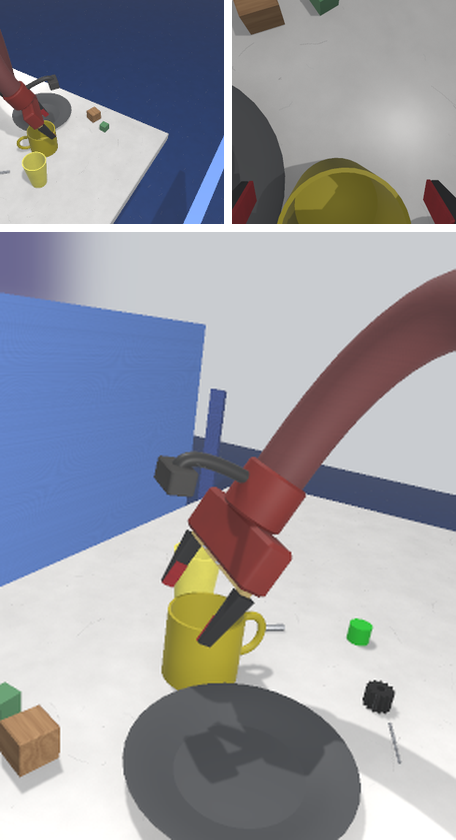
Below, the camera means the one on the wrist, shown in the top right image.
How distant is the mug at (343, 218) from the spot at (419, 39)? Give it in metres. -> 0.203 m.
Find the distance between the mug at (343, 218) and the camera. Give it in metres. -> 0.207 m.
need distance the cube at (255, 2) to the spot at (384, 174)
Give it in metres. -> 0.200 m.
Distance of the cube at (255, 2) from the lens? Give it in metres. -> 0.193 m.
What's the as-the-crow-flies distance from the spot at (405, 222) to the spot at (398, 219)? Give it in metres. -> 0.015 m.
